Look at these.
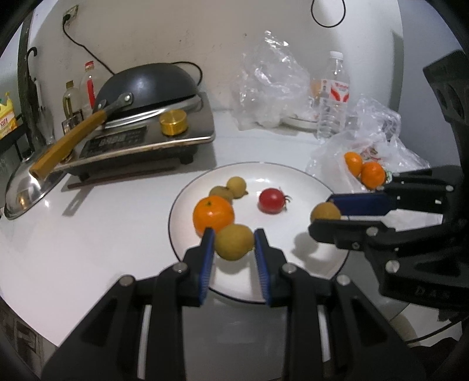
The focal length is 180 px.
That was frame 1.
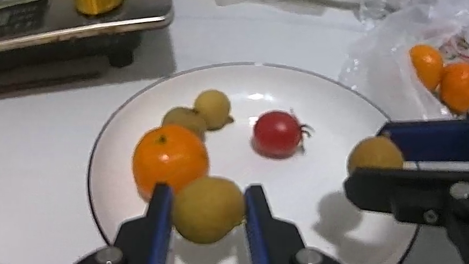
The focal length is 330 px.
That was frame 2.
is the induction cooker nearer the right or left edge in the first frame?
left
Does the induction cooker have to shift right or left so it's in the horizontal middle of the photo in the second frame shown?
right
